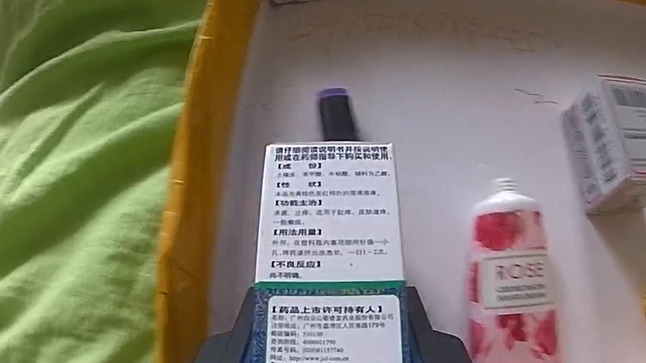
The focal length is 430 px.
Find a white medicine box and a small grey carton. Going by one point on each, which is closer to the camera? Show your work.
White medicine box: pixel (328, 234), depth ~ 9.8 cm
Small grey carton: pixel (623, 142), depth ~ 12.8 cm
Compare the depths: 9.8 < 12.8
Answer: white medicine box
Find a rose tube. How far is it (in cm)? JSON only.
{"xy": [512, 289], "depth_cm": 12.6}
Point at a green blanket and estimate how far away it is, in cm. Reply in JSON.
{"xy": [59, 163], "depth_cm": 15.9}
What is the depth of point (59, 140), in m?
0.173
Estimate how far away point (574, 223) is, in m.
0.150
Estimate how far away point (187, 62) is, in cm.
19.7
